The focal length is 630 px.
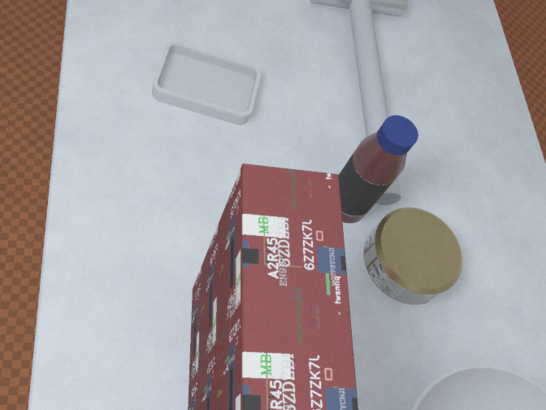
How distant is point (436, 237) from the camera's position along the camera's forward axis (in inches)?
22.57

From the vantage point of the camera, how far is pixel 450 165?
0.66 metres

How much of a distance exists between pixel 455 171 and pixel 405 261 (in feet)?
0.51

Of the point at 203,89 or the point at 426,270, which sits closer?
the point at 426,270

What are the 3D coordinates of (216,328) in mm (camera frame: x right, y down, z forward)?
(-35, 76, 387)

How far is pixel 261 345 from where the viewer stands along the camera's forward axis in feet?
1.01

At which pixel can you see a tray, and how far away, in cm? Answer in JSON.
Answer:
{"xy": [206, 83], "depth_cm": 63.0}

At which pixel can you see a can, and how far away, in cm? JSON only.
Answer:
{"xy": [413, 255], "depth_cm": 55.8}

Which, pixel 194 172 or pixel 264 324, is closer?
pixel 264 324

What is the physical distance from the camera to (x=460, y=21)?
77.3 centimetres

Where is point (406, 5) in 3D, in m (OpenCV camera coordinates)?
(0.154, -0.230, 0.729)

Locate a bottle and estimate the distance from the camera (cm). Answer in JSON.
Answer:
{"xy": [374, 167], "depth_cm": 51.9}

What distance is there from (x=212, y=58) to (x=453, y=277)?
0.32 m

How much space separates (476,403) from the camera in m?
0.53

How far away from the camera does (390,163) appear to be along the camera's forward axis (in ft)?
1.69

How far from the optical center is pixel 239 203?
13.86 inches

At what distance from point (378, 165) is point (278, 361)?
0.25m

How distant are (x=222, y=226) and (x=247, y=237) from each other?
0.241 ft

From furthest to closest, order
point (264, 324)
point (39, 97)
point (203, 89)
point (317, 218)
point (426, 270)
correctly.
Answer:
point (39, 97)
point (203, 89)
point (426, 270)
point (317, 218)
point (264, 324)

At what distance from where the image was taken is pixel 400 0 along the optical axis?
2.383 feet
